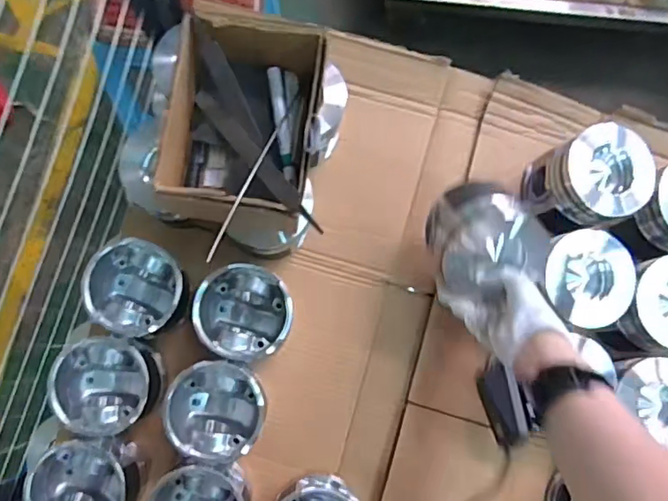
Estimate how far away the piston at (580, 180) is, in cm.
65.8
